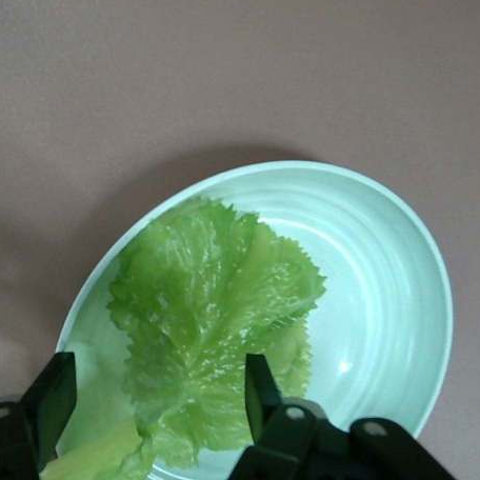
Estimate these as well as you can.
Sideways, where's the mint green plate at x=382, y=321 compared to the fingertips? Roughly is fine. 11 centimeters to the right, more or less.
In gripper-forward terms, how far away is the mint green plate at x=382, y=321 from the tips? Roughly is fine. About 5 centimeters.
